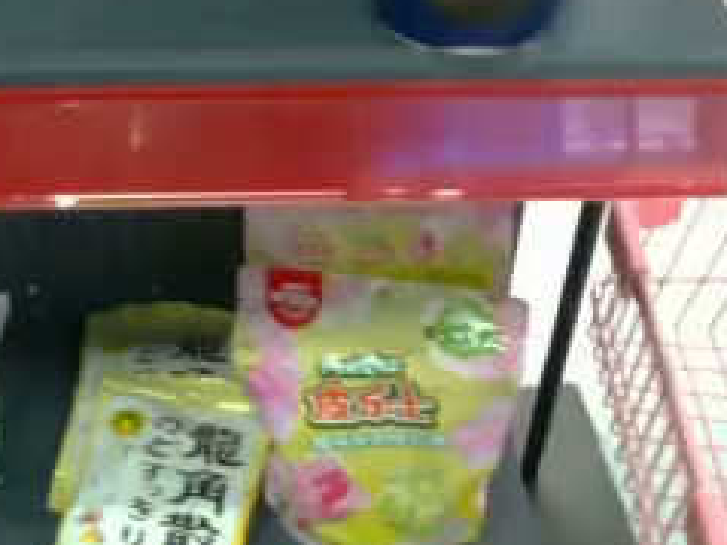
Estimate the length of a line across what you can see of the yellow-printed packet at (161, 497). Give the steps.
Physical span ≈ 12.0 cm
Endpoints: (81, 481), (251, 515)
Apparent span = sqrt((251 - 81)^2 + (515 - 481)^2) = 173 px
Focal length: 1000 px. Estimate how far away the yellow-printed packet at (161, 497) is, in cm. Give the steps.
Distance from the camera = focal length * physical span / apparent span = 1000 * 12.0 / 173 = 69.4 cm
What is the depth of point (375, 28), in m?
0.344
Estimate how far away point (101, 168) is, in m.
0.336
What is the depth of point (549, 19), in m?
0.333
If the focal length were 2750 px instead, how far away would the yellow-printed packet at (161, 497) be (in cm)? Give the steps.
Distance from the camera = focal length * physical span / apparent span = 2750 * 12.0 / 173 = 190.8 cm
